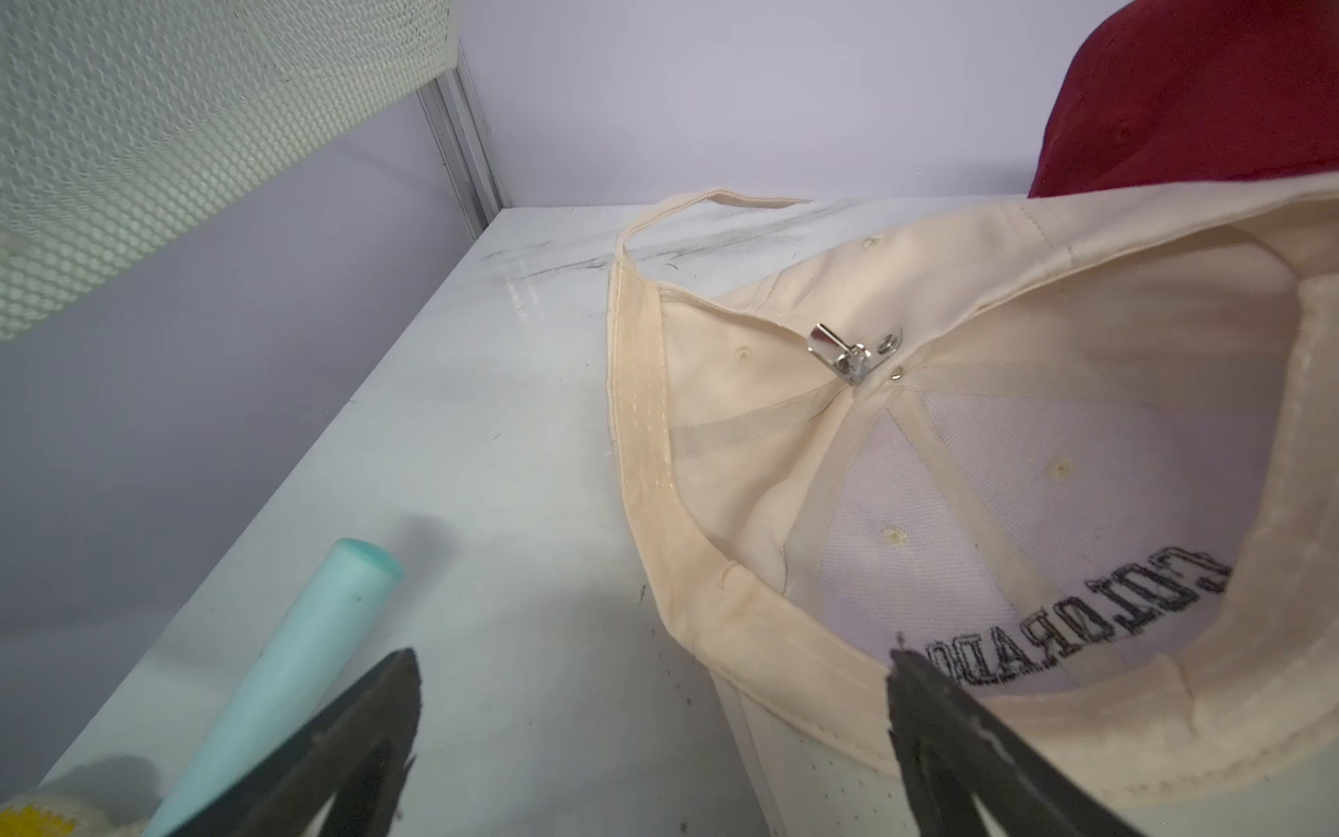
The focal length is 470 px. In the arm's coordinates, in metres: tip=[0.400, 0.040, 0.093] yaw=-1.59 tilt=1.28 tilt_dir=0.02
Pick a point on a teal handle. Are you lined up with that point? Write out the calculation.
Teal handle: pixel (290, 652)
Going straight down, the gripper lands at: (686, 768)
Gap right in the picture ≈ -0.119 m
Gap up in the picture ≈ 0.024 m
Picture right, in the arm's axes = (cos(yaw), sin(yaw)) = (cos(-1.59), sin(-1.59)) = (-0.019, -1.000)
Picture up, in the arm's axes = (-sin(yaw), cos(yaw)) = (1.000, -0.019)
Move = gap right × picture right + gap up × picture up = -0.119 × (-0.019, -1.000) + 0.024 × (1.000, -0.019) = (0.026, 0.119) m
Target = tip + move = (0.400, 0.040) + (0.026, 0.119) = (0.426, 0.159) m
Length of the move = √(0.026² + 0.119²) = 0.122 m
Lined up (within 0.02 m)? 0.122 ≥ 0.02, so no
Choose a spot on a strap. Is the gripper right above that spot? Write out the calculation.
Strap: pixel (717, 199)
Going straight down, the gripper lands at: (686, 768)
Gap right in the picture ≈ 0.043 m
Gap up in the picture ≈ 0.362 m
Picture right, in the arm's axes = (cos(yaw), sin(yaw)) = (cos(-1.59), sin(-1.59)) = (-0.019, -1.000)
Picture up, in the arm's axes = (-sin(yaw), cos(yaw)) = (1.000, -0.019)
Move = gap right × picture right + gap up × picture up = 0.043 × (-0.019, -1.000) + 0.362 × (1.000, -0.019) = (0.361, -0.050) m
Target = tip + move = (0.400, 0.040) + (0.361, -0.050) = (0.761, -0.010) m
Length of the move = √(0.361² + (-0.050)²) = 0.364 m
Lined up (within 0.02 m)? 0.364 ≥ 0.02, so no
